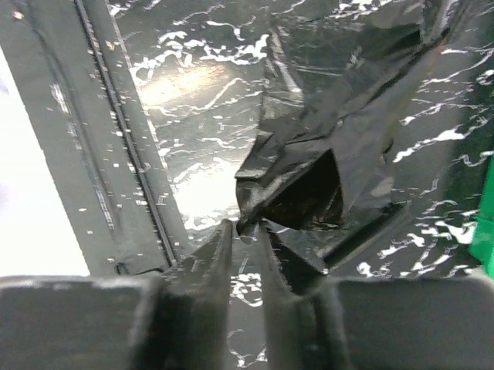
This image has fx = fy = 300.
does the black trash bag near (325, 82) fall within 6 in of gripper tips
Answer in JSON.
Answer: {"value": false}
